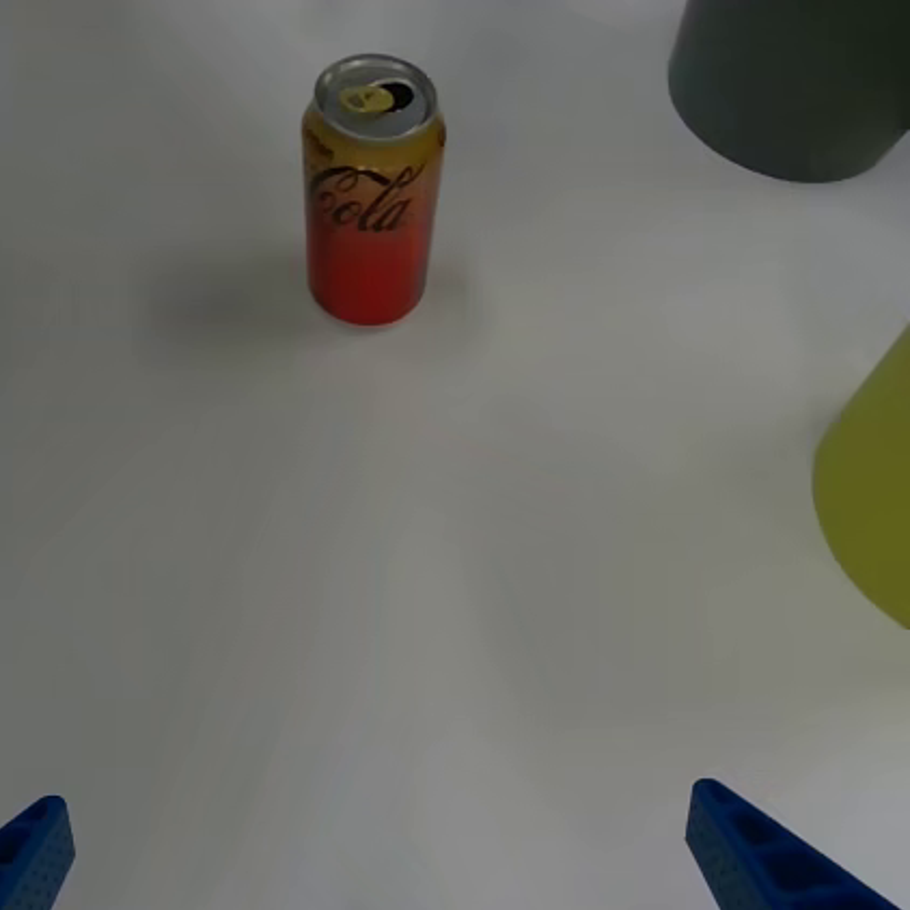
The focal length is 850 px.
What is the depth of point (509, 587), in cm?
40.5
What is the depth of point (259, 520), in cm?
40.7
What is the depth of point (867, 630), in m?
0.409
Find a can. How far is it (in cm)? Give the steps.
Pixel: (374, 190)
Edge pixels: (374, 54), (374, 326)
Apparent size = 326 - 54 = 272 px
Actual size ~ 12.7 cm
Distance = focal length * actual size / apparent size = 850 * 12.7 / 272 = 39.7 cm
